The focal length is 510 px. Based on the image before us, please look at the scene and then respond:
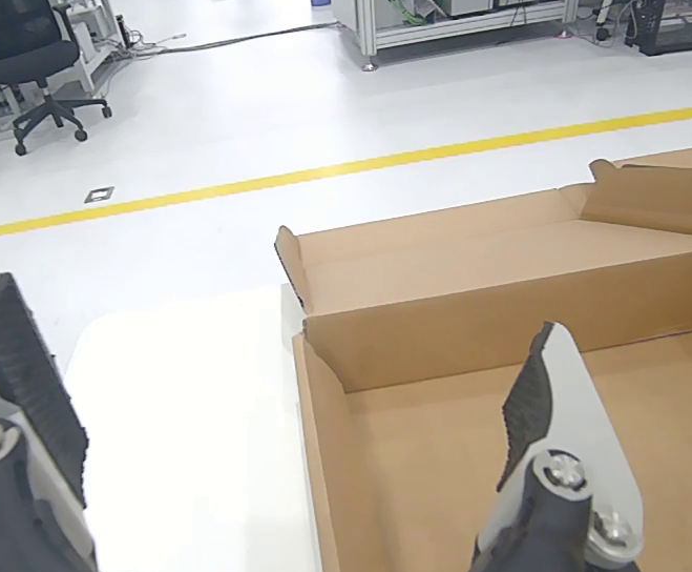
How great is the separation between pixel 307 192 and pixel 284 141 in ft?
1.724

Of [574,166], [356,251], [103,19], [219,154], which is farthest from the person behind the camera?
[103,19]

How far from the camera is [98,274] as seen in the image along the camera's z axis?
176.4 cm

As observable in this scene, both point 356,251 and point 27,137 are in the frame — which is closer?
point 356,251

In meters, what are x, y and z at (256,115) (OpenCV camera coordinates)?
(-0.482, -0.930, 2.710)

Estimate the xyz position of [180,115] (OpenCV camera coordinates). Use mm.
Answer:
(-971, -1010, 2870)

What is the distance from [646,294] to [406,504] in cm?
22.7

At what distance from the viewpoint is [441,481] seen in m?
0.315

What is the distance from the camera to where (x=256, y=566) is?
289 mm

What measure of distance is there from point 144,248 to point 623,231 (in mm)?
1743

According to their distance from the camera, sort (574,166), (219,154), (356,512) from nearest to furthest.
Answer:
(356,512)
(574,166)
(219,154)

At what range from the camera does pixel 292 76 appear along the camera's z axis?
3.098 m

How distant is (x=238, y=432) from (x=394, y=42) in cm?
303.7

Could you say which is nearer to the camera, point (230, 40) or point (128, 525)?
point (128, 525)

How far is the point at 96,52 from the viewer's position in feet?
11.446

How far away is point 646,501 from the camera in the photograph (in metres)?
0.298

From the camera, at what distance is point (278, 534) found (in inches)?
11.97

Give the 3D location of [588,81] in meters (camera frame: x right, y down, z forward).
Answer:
(1.172, -0.991, 2.585)

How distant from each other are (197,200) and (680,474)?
202.2cm

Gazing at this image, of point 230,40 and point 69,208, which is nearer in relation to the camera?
point 69,208

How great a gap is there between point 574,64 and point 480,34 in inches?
28.83

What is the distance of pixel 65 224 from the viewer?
6.759 feet

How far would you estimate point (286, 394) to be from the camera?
1.278ft
